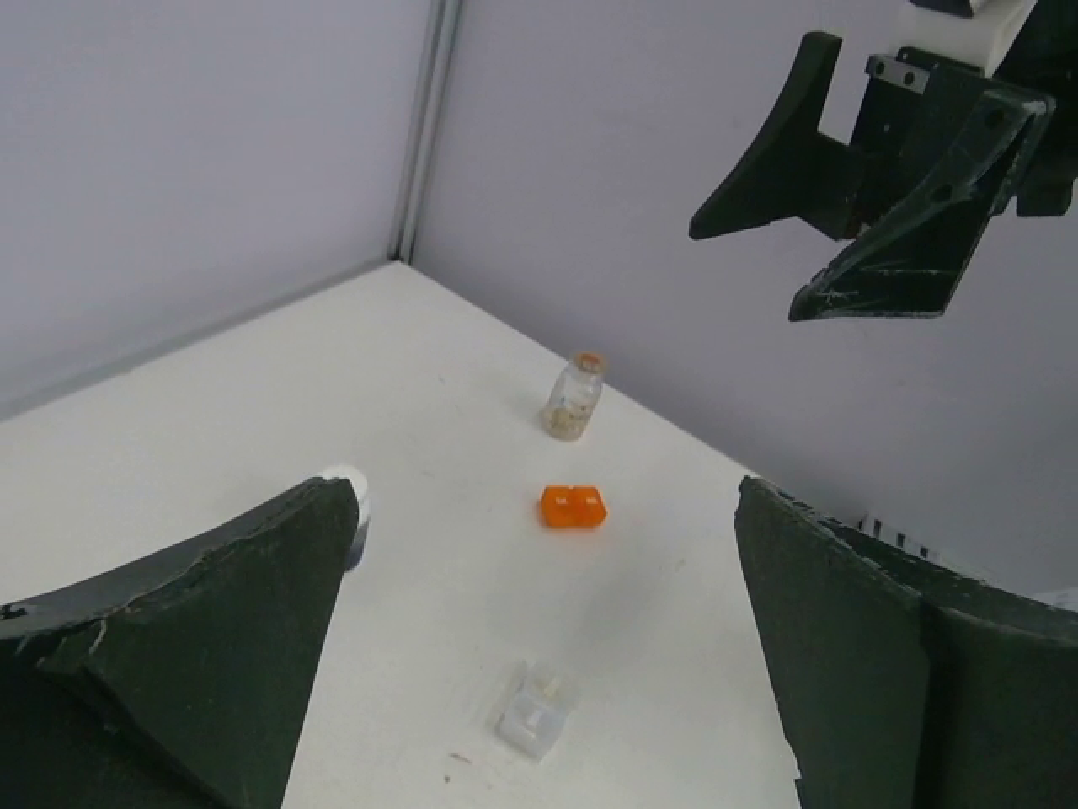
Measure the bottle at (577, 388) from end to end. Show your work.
Physical size ≈ 10.5 cm
Edge pixels: (556, 437), (594, 353)
Apparent size = sqrt((594 - 556)^2 + (437 - 353)^2) = 92 px
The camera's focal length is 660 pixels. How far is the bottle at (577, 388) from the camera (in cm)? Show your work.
Distance from the camera = focal length * physical size / apparent size = 660 * 10.5 / 92 = 75.3 cm
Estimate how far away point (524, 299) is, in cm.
90.7
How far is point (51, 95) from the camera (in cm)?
47.9
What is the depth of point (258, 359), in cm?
69.7
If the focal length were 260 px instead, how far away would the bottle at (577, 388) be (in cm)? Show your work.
Distance from the camera = focal length * physical size / apparent size = 260 * 10.5 / 92 = 29.7 cm
